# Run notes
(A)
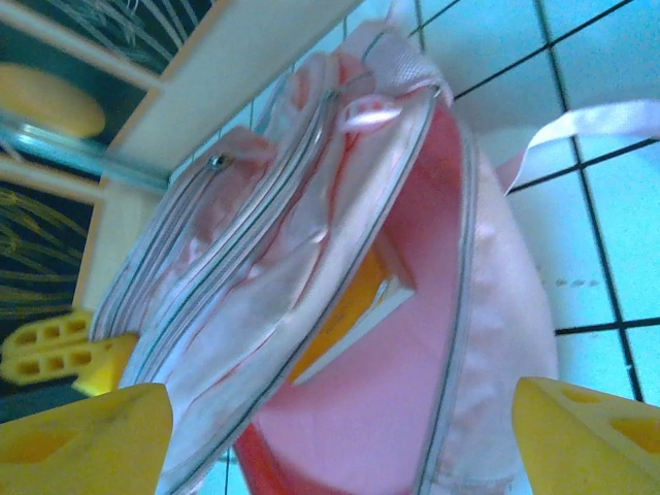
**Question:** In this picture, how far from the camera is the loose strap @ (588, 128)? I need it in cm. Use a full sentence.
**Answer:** The camera is separated from the loose strap @ (588, 128) by 25.6cm.

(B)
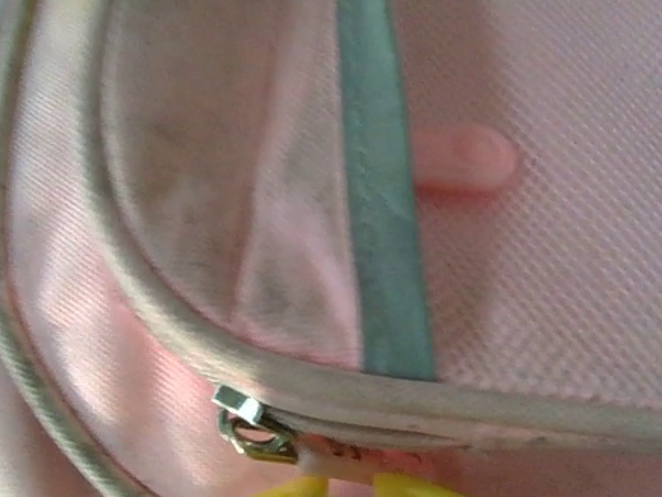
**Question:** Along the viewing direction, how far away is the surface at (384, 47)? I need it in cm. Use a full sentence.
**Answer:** In this image, the depth of the surface at (384, 47) is roughly 10.0cm.

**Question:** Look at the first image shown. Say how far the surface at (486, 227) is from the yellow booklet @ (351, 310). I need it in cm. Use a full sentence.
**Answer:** Measured point to point, the surface at (486, 227) and the yellow booklet @ (351, 310) are 11.0cm apart.

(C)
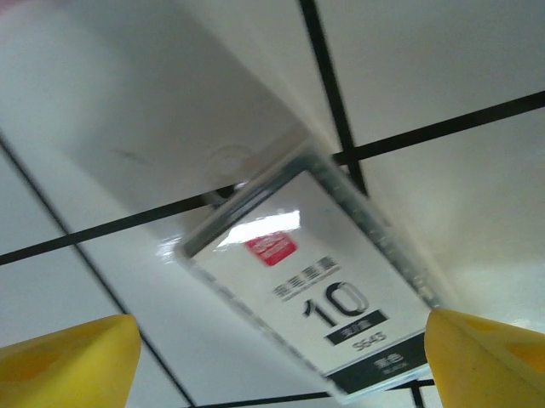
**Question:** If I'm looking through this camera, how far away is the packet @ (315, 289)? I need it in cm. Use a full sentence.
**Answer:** Along the camera's viewing axis, the packet @ (315, 289) is 10.0cm out.

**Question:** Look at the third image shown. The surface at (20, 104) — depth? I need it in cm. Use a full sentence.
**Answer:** The depth of the surface at (20, 104) is 9.6cm.

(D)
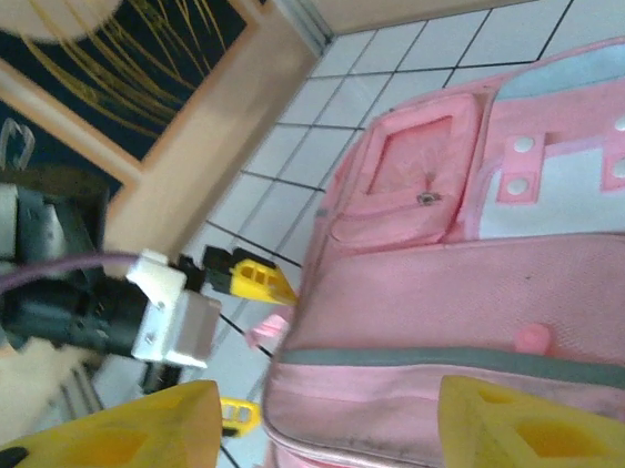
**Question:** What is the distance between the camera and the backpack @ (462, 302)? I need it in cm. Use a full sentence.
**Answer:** The distance between the camera and the backpack @ (462, 302) comes out to 25.0cm.

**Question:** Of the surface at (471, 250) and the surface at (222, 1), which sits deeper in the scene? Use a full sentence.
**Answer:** Comparing how far the surface at (471, 250) and the surface at (222, 1) are from the camera, the farther is the surface at (222, 1).

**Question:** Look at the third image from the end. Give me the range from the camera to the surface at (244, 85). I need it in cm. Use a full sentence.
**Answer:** The depth of the surface at (244, 85) is 10.0cm.

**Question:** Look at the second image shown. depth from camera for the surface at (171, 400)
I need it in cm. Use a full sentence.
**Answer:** From the lens, the surface at (171, 400) is about 10.0cm away.

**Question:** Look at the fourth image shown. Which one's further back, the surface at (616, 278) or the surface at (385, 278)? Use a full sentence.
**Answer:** Looking at the surface at (616, 278) and the surface at (385, 278), the one further back is the surface at (385, 278).

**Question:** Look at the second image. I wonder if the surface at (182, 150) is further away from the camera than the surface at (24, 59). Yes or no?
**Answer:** no

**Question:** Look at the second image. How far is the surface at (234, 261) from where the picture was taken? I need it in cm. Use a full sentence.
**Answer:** The range from the camera to the surface at (234, 261) is 8.3cm.

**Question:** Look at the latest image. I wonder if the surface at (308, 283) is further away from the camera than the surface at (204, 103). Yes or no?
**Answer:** no

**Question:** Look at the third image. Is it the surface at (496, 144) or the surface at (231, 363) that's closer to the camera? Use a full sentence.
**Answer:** Checking the surface at (496, 144) against the surface at (231, 363), the one with less depth is the surface at (496, 144).

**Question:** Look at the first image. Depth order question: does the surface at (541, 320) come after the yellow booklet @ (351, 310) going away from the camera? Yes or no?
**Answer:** no

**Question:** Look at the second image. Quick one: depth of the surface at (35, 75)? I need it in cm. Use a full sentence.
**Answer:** The z-distance from the camera to the surface at (35, 75) is 12.7cm.

